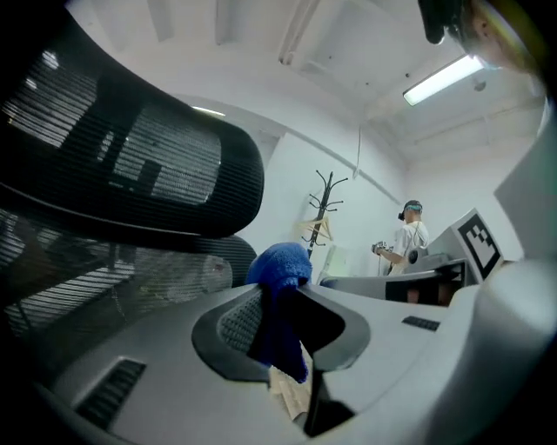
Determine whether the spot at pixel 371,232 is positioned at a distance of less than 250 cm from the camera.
Yes.
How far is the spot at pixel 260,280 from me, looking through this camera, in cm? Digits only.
10
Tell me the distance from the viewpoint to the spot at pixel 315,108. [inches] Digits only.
54
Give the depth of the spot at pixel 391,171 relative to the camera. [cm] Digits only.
172
